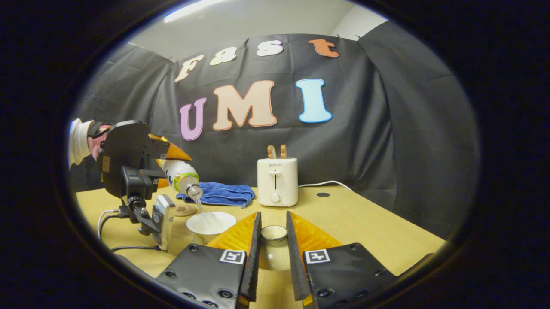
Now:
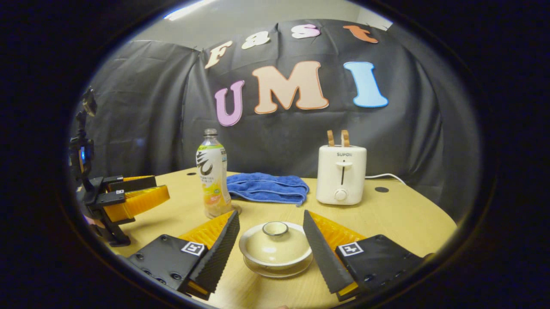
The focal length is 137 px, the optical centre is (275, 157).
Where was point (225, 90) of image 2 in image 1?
[189, 106]
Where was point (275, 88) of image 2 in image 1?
[231, 106]
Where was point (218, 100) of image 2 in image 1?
[182, 115]
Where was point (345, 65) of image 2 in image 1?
[297, 83]
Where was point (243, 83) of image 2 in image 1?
[205, 100]
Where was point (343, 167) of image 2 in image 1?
[275, 175]
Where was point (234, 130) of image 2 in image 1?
[195, 144]
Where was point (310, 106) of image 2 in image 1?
[261, 124]
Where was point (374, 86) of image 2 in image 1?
[320, 102]
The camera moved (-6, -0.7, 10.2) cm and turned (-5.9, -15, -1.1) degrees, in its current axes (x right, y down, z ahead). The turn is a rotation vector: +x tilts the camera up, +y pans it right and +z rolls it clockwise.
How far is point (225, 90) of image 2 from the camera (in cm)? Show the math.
Same point in image 1: (189, 106)
Lens distortion: too large to triangulate
Estimated depth ≈ 80.2 cm
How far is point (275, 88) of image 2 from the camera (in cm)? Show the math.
Same point in image 1: (231, 106)
Lens distortion: too large to triangulate
Estimated depth ≈ 67.4 cm
